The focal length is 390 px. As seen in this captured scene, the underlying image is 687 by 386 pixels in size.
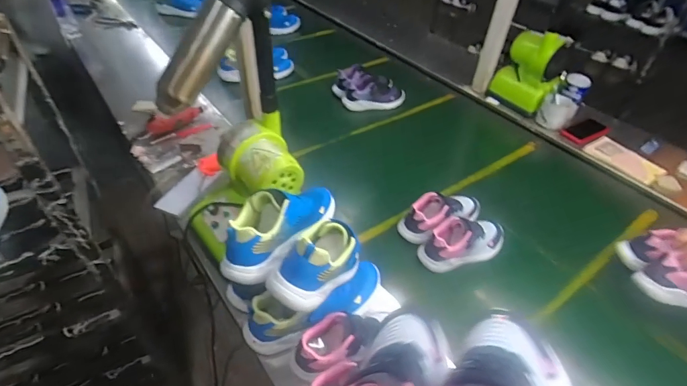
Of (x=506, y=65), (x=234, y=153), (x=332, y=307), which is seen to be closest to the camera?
(x=332, y=307)

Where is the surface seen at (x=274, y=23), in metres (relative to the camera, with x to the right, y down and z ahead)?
(-0.296, -0.725, 1.643)

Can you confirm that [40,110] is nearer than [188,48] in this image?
No

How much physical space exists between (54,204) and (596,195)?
53.65 inches

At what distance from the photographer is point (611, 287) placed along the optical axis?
2.616 ft

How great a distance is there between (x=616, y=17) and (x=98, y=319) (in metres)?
1.924

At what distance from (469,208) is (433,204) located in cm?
10.5

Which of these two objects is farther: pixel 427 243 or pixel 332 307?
pixel 427 243

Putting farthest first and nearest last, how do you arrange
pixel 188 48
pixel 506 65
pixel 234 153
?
pixel 506 65 > pixel 234 153 > pixel 188 48

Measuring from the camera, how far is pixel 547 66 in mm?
1095

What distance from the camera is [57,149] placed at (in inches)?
30.52

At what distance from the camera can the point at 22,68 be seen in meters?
0.615

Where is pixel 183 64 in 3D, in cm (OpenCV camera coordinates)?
(-23.9, -19.2, 57.5)

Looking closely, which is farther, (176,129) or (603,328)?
(176,129)

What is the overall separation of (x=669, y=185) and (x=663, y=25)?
30.11 inches

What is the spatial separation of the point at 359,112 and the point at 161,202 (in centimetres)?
66.3

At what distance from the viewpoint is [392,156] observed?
159.8 centimetres

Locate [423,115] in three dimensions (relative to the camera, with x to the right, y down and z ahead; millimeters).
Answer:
(297, -290, 1440)

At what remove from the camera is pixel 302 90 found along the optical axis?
1.315m

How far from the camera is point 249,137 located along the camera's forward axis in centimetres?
72.0

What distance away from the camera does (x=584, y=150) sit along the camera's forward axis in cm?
108.2

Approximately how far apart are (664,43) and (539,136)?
67.7cm

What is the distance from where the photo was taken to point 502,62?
49.20 inches
